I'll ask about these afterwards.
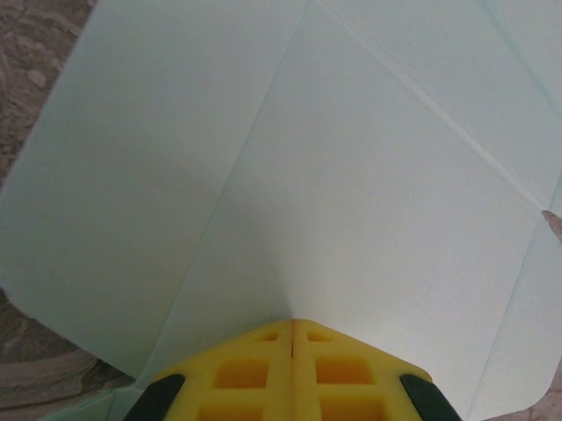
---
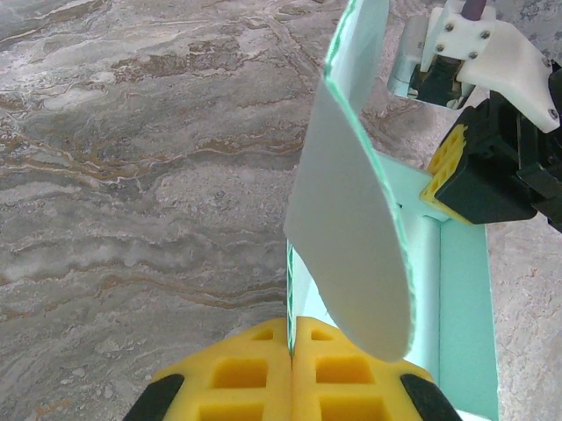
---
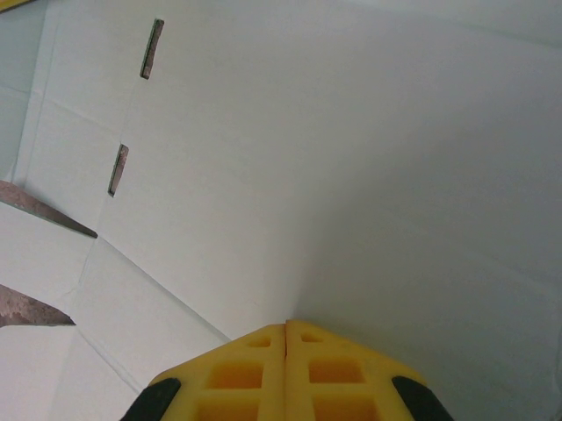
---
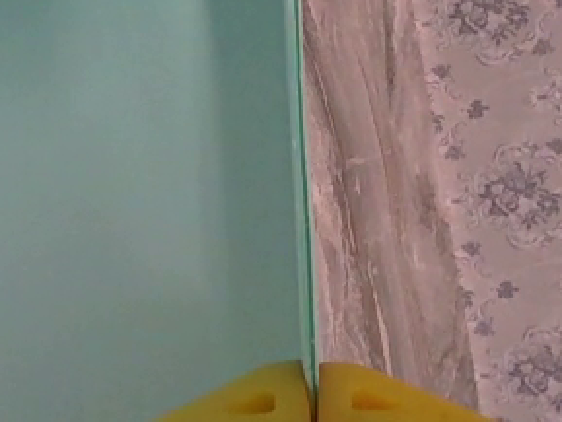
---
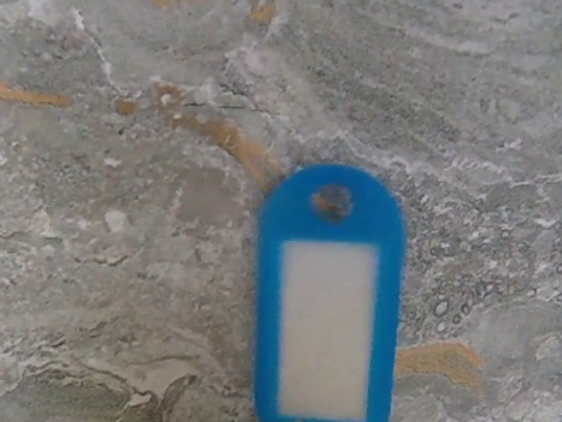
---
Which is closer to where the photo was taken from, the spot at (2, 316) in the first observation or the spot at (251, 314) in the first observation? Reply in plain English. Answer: The spot at (2, 316) in the first observation, I think.
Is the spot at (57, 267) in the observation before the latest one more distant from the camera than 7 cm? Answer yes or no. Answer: yes
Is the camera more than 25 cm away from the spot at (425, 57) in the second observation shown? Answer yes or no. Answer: no
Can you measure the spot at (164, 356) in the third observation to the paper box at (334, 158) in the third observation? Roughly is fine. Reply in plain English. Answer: About 9 cm, straight-line.
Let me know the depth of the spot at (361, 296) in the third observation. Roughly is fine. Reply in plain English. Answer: Estimated at 9 cm.
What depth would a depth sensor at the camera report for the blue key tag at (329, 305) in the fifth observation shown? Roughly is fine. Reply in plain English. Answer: Maybe 9 cm.
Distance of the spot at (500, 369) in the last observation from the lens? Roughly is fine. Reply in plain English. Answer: About 10 cm.
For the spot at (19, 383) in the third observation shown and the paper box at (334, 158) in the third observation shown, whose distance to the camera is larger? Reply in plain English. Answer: The spot at (19, 383) in the third observation shown is the farther one.
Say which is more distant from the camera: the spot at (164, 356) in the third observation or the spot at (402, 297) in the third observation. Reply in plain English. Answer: The spot at (164, 356) in the third observation is farther.
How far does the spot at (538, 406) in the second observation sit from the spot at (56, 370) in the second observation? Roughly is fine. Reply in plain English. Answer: approx 28 cm
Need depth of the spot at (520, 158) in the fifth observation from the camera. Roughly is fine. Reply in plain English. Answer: I'd estimate 10 cm.
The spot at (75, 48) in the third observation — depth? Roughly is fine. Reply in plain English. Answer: The spot at (75, 48) in the third observation sits about 13 cm away.
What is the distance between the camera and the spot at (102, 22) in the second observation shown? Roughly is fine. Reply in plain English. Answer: 29 cm, roughly.
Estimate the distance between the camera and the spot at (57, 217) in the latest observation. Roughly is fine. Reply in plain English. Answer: 8 cm or so.
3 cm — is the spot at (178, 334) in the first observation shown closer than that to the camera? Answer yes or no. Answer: no
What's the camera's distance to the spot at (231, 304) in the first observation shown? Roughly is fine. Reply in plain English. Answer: Depth: 9 cm.
